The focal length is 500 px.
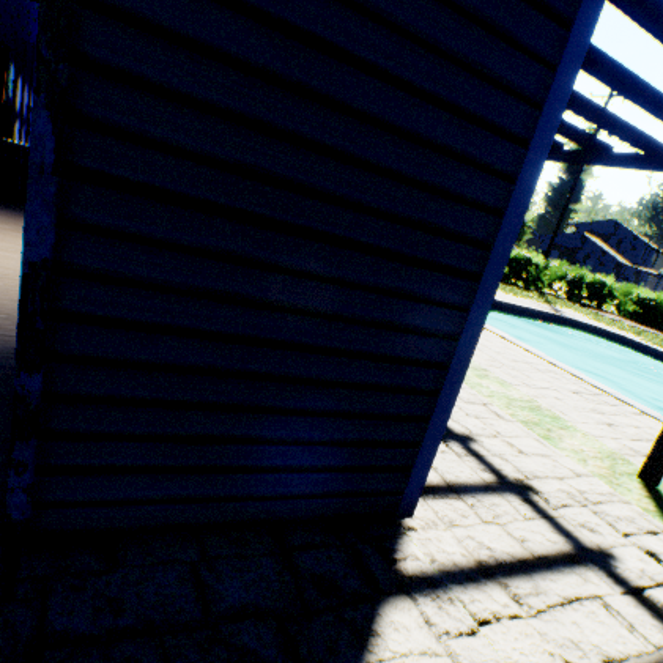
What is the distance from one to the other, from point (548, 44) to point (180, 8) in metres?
1.57

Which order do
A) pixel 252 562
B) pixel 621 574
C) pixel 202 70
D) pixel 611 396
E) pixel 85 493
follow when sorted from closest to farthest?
1. pixel 202 70
2. pixel 85 493
3. pixel 252 562
4. pixel 621 574
5. pixel 611 396

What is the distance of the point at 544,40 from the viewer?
231 centimetres

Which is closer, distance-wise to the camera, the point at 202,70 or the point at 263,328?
the point at 202,70

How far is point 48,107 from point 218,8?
2.09 ft

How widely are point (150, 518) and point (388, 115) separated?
2072mm

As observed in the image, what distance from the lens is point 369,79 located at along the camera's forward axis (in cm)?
209

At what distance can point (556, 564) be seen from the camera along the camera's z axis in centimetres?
290

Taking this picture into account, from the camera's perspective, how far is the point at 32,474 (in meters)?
2.08

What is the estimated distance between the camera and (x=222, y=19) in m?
1.85

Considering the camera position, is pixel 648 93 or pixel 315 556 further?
pixel 648 93

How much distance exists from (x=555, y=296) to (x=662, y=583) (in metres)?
26.2

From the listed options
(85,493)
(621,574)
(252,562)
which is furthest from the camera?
(621,574)

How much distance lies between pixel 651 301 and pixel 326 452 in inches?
1240

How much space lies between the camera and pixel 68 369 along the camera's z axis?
6.63 feet

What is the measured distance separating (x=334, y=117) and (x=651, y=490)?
453 centimetres

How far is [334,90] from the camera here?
2053mm

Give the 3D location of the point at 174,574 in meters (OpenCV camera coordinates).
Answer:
(-0.68, 1.07, 2.18)

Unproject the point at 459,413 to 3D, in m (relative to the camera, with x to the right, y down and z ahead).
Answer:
(1.35, 0.87, 5.13)

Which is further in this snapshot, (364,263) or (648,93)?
(648,93)

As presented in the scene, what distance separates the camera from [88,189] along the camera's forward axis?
1864mm

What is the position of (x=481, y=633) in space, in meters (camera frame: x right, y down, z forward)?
(0.72, 1.45, 2.22)

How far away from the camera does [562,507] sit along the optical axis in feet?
12.0
